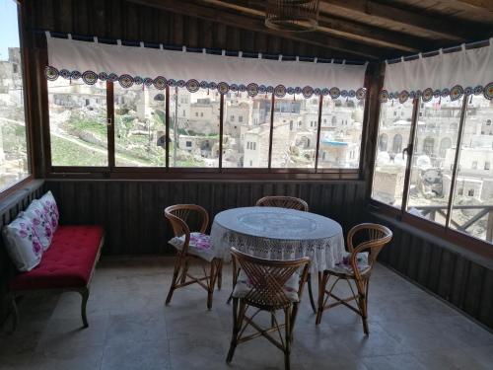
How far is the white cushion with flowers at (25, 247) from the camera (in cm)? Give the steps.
Edge pixels: (13, 220), (33, 268)
True size ≈ 36.6 cm
Size in pixels = √((33 - 13)² + (268 - 220)²) = 52 px
Focal length ≈ 390 px
Distance from the camera = focal length · true size / size in pixels = 390 · 36.6 / 52 = 274.5 cm
